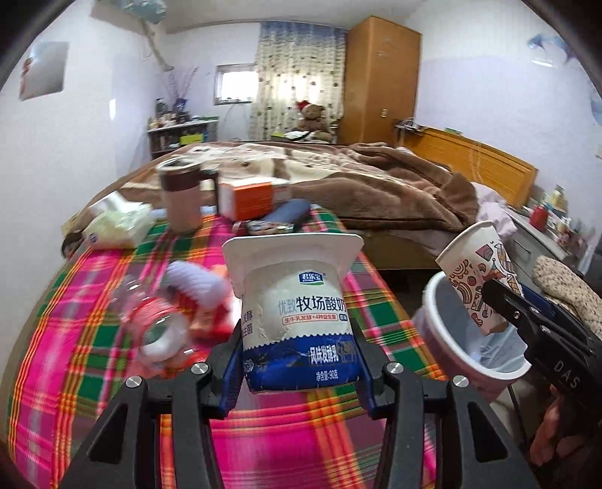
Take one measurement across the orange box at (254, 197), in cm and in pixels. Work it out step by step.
Real size ≈ 15.0 cm
Edges: (219, 202), (291, 193)
Size in the image = √((291 - 219)² + (202 - 193)²) = 73 px
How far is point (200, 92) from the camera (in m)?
1.96
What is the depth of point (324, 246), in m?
0.10
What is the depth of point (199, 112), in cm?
211.0
